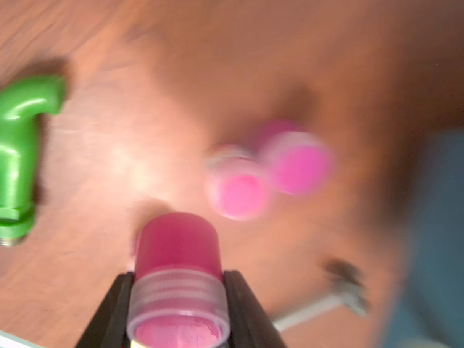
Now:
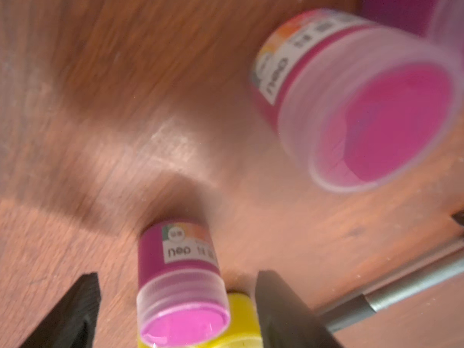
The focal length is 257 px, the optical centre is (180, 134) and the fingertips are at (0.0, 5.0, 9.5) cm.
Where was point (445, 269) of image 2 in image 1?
[317, 304]
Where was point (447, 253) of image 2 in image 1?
[319, 293]
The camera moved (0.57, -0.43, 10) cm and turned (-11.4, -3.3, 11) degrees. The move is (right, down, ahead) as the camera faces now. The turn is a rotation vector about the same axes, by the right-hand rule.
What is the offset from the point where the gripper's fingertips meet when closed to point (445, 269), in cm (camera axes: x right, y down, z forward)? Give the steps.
Same point in image 1: (317, 304)
Lens distortion: small
With the camera's turn undone = (317, 304) rotated by (11.4, 3.3, -11) degrees = (346, 215)
Disparity in x = 346 - 445 = -99 px
Pixels from centre = 346 - 180 = 166 px
Depth = (focal length * move right - pixels from centre * move ahead) / disparity = (257 * 0.57 - 166 * 10) / (-99) = (146.49 - 1660) / (-99) = -1513.51 / (-99) = 15.3 cm
Right of the camera ≈ 15.9 cm
Down from the camera ≈ 7.5 cm
From the fingertips = (right, down, depth) - fingertips = (15.9, 7.5, 15.3) - (0.0, 5.0, 9.5) = (15.9, 2.5, 5.8) cm
Would the fingertips close on that exact spot? no
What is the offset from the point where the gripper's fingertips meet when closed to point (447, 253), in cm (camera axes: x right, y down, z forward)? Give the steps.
Same point in image 1: (319, 293)
Lens distortion: small
With the camera's turn undone = (319, 293) rotated by (11.4, 3.3, -11) degrees = (348, 206)
Disparity in x = 348 - 447 = -99 px
Pixels from centre = 348 - 180 = 168 px
Depth = (focal length * move right - pixels from centre * move ahead) / disparity = (257 * 0.57 - 168 * 10) / (-99) = (146.49 - 1680) / (-99) = -1533.51 / (-99) = 15.5 cm
Right of the camera ≈ 16.2 cm
Down from the camera ≈ 6.7 cm
From the fingertips = (right, down, depth) - fingertips = (16.2, 6.7, 15.5) - (0.0, 5.0, 9.5) = (16.2, 1.7, 6.0) cm
Would the fingertips close on that exact spot? no
